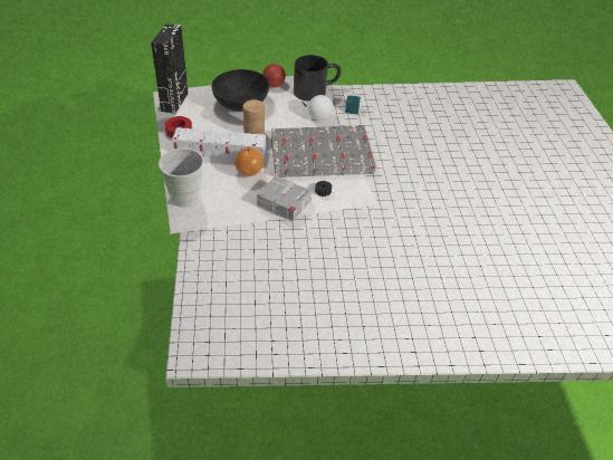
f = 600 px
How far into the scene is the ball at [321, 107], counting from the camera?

1.34m

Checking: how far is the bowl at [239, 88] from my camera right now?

1.44m

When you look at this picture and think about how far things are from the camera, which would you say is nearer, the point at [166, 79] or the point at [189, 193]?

The point at [189, 193]

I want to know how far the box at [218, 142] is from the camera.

1.25m

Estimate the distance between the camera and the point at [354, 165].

1.24m

